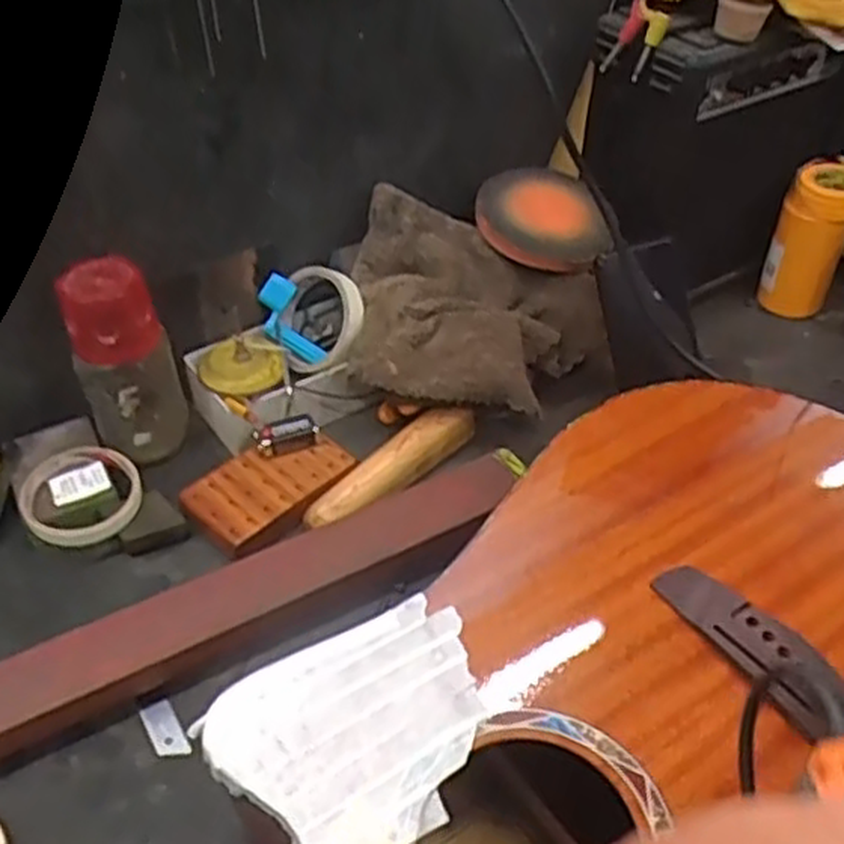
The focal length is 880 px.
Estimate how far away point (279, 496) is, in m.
0.669
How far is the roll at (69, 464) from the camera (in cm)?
66.3
